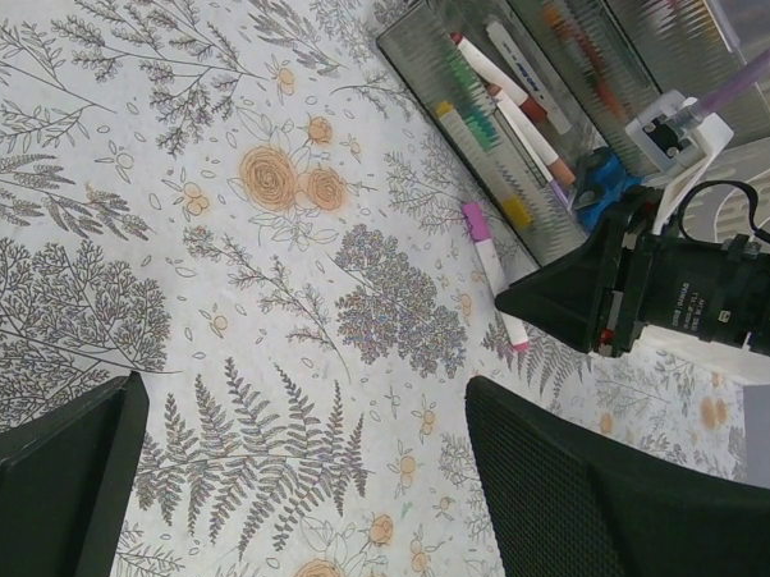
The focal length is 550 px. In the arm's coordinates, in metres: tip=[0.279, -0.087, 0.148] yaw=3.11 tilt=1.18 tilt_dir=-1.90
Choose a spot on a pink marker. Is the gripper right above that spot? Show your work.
Pink marker: pixel (472, 210)
Where the gripper would land: (135, 400)
Gap right in the picture ≈ 0.250 m
Gap up in the picture ≈ 0.154 m
Picture right, in the arm's axes = (cos(yaw), sin(yaw)) = (cos(3.11), sin(3.11)) = (-1.000, 0.032)
Picture up, in the arm's axes = (-sin(yaw), cos(yaw)) = (-0.032, -1.000)
Move = gap right × picture right + gap up × picture up = 0.250 × (-1.000, 0.032) + 0.154 × (-0.032, -1.000) = (-0.255, -0.146) m
Target = tip + move = (0.279, -0.087) + (-0.255, -0.146) = (0.024, -0.233) m
Distance to move = √((-0.255)² + (-0.146)²) = 0.294 m
Lined up (within 0.02 m)? 0.294 ≥ 0.02, so no
